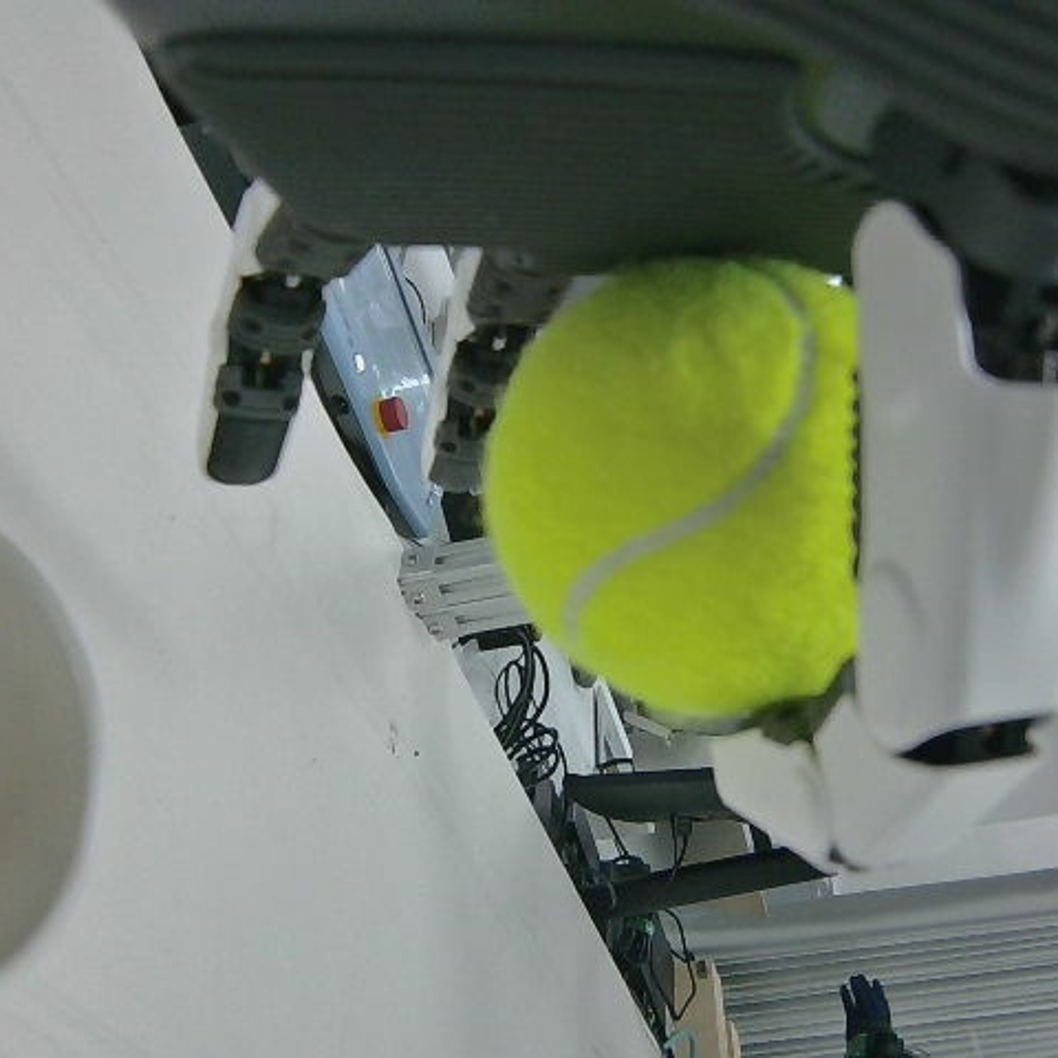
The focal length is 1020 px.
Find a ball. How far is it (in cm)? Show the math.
Position in the image: (673, 446)
Endpoints: (670, 261), (670, 713)
Size in the image = 713 − 261 = 452 px
Physical size ≈ 4.8 cm
Distance = focal length × physical size ÷ size in the image = 1020 × 4.8 ÷ 452 = 10.8 cm
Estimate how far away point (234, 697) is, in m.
0.46
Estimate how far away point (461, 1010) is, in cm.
65.6
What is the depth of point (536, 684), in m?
1.08
